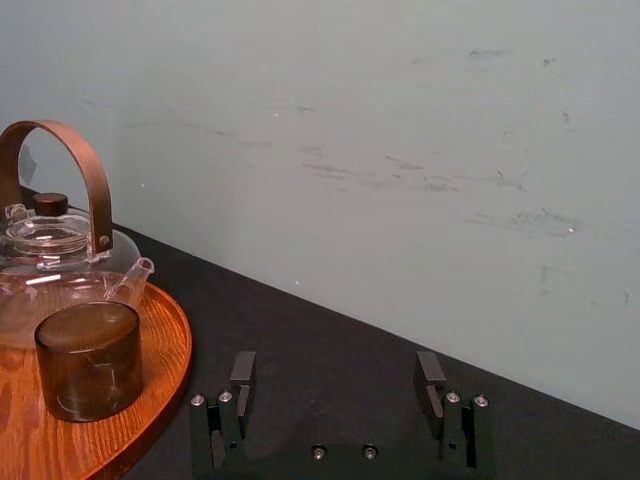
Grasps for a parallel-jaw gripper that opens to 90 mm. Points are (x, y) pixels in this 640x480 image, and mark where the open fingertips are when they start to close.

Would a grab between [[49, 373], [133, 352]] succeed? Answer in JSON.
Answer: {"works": false, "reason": "too_narrow"}

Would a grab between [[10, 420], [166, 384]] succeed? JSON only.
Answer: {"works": false, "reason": "slips"}

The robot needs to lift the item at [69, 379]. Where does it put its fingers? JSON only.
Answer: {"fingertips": [[18, 374], [156, 348]]}

